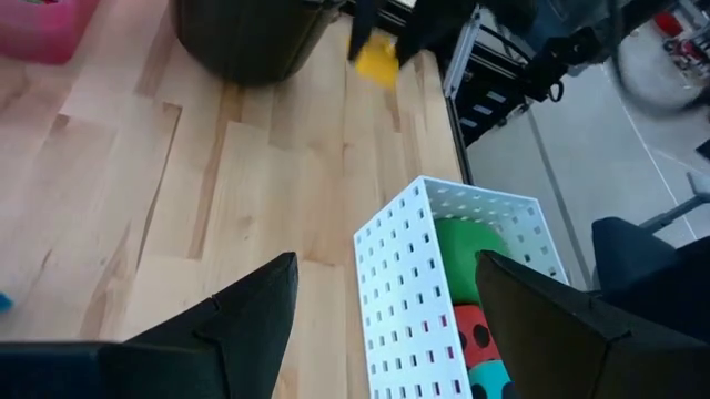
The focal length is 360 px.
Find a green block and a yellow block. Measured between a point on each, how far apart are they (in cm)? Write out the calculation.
Green block: pixel (467, 237), depth ≈ 33.0 cm
Yellow block: pixel (375, 62), depth ≈ 28.0 cm
Offset across the image ≈ 16.6 cm
Depth offset = 33.0 - 28.0 = 5.0 cm
Total distance = √(offset across the image² + depth offset²) = √(16.6² + 5.0²) = 17.3 cm
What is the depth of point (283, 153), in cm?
38.5
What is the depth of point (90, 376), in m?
0.035
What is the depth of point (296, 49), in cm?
36.5
